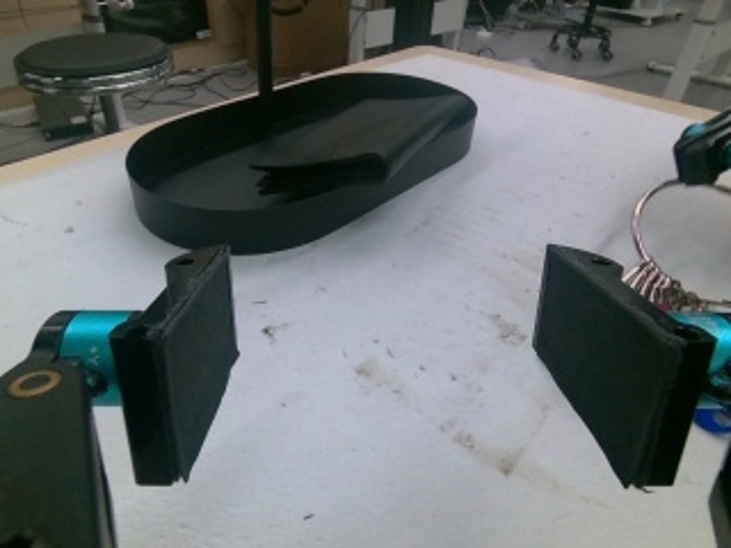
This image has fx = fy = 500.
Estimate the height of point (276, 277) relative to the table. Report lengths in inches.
Its height is 0.0 in.

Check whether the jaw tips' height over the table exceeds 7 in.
no

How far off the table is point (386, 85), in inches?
It's 0.9 in up.

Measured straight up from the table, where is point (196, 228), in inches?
It's 0.7 in up.

